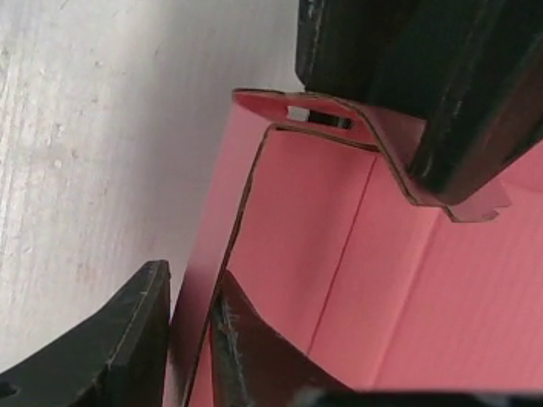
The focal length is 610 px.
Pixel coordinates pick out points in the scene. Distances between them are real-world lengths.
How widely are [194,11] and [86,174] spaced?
0.069 metres

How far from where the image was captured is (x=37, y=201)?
209mm

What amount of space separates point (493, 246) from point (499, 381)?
0.046m

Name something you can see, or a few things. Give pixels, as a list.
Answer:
- thin upright pink wall (258,220)

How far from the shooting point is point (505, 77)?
0.089 m

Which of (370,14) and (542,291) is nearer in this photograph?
(370,14)

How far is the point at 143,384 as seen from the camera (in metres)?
0.100

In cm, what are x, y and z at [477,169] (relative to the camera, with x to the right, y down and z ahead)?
(3.7, -0.6, 11.4)

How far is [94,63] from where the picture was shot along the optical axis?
207 mm

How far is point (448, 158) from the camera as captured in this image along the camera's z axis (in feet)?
0.371

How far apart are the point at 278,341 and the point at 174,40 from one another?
14.6 cm

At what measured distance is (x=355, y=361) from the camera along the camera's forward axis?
0.215m

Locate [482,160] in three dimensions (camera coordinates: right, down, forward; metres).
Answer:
(0.037, -0.008, 0.112)

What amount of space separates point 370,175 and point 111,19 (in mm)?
104

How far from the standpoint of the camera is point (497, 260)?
20.6 centimetres

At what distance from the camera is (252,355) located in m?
0.089

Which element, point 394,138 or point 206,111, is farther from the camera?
point 206,111
